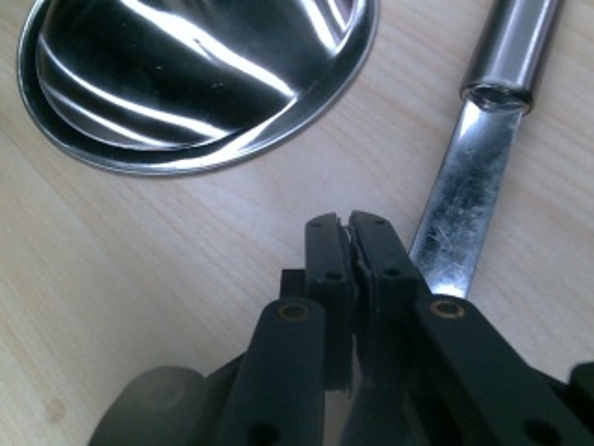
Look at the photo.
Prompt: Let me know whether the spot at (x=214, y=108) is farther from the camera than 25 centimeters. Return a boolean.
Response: False

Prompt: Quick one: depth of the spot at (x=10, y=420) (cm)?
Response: Roughly 11.7 centimeters from the viewpoint.

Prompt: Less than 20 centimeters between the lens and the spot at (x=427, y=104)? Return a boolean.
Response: True

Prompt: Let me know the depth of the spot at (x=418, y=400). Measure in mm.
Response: Looks like 69 millimeters.

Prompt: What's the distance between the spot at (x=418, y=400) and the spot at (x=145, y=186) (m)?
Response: I'd say 0.110 meters.

